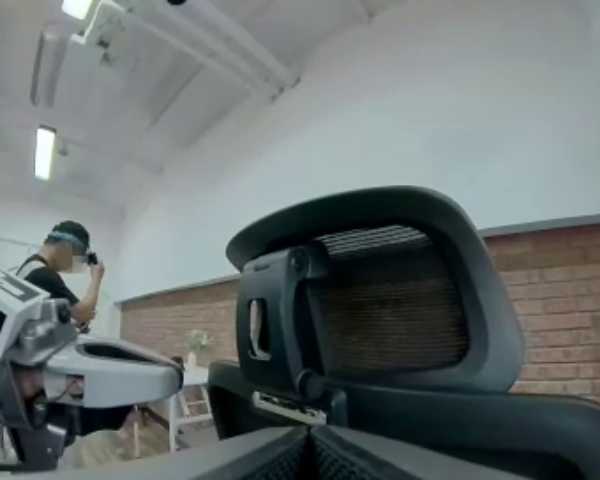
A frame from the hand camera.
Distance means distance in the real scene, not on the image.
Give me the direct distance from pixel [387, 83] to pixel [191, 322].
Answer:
approx. 230 centimeters
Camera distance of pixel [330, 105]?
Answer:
approx. 158 centimeters
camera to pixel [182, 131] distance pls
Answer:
approx. 277 centimeters
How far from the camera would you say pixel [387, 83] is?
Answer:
approx. 134 centimeters
